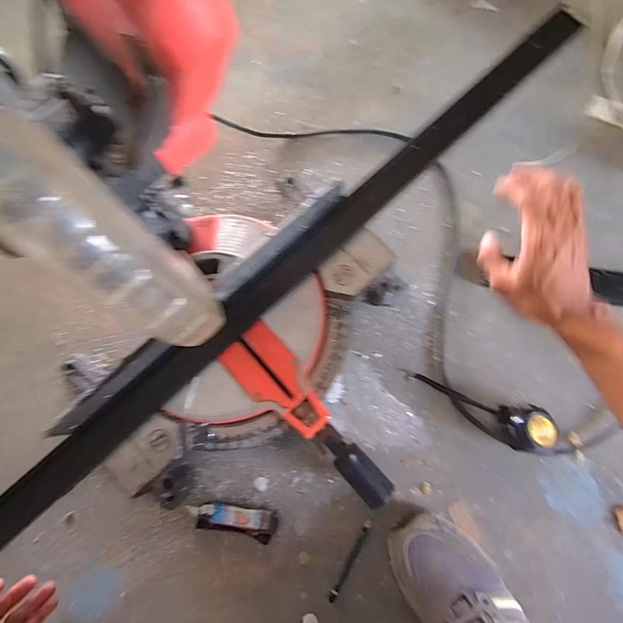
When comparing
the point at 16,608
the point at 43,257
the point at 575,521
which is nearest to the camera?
the point at 43,257

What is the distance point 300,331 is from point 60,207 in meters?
0.344

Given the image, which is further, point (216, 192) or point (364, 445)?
point (216, 192)

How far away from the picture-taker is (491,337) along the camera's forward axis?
0.541 m

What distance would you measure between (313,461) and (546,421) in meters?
0.303

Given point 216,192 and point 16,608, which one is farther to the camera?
point 216,192

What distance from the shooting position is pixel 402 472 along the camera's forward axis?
1.696 feet

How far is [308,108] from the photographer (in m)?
0.627

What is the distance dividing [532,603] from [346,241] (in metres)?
0.511

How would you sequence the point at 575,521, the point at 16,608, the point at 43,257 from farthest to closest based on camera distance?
the point at 575,521 → the point at 16,608 → the point at 43,257

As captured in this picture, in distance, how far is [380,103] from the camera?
24.60 inches

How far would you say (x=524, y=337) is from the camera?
0.529m

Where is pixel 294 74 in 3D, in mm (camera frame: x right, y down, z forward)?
(-28, -391, 639)

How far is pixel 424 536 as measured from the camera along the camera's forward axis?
46.0 centimetres

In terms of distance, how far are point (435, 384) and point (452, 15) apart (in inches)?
24.23

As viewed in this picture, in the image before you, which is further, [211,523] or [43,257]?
[211,523]

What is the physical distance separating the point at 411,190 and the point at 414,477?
0.413 meters

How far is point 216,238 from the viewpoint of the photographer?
512 mm

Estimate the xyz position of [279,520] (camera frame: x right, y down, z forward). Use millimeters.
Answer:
(-42, 276, 507)

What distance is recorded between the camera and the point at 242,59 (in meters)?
0.629

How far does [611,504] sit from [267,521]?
44.2 cm

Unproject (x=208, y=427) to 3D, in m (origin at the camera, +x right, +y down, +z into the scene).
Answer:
(-0.129, 0.146, 0.485)

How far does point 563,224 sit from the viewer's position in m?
0.363
